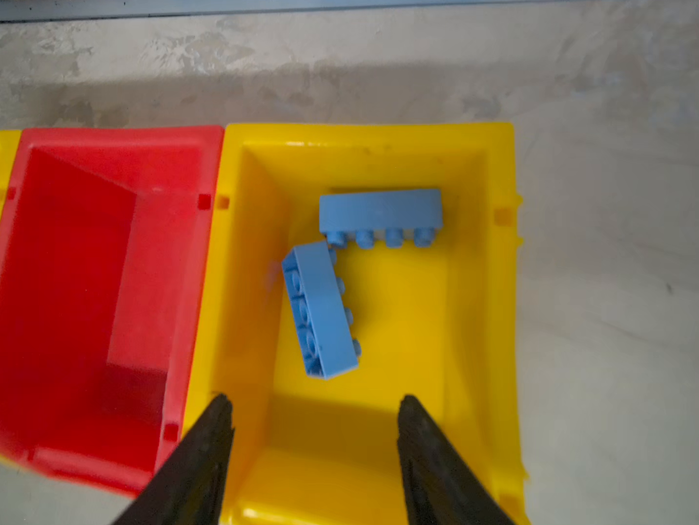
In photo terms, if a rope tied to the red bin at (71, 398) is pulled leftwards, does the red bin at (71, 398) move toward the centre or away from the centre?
away from the centre

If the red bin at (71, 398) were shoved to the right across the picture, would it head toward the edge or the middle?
the middle

